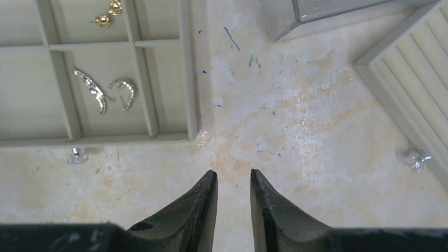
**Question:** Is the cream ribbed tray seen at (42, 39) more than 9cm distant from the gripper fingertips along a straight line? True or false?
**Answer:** true

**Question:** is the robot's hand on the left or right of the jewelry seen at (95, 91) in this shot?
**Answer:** right

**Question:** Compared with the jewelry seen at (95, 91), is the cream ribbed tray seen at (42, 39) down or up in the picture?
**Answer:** up

